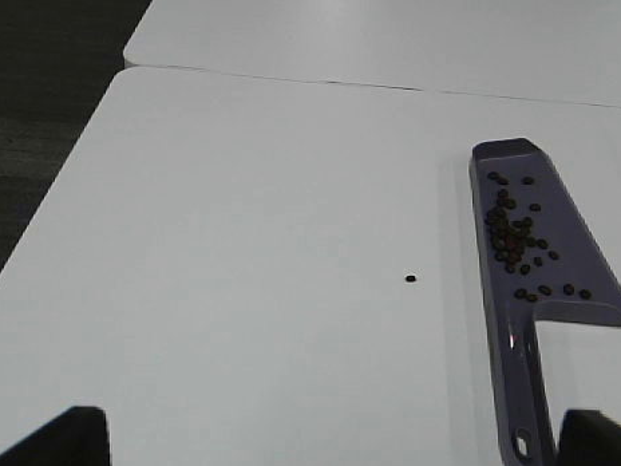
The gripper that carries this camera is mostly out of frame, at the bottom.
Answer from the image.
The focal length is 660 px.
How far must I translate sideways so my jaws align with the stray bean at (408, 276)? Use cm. 6 centimeters right.
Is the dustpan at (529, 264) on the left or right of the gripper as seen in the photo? Right.
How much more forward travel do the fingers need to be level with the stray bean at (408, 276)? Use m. Roughly 0.37 meters.
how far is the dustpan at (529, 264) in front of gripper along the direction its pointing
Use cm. Roughly 39 centimeters.
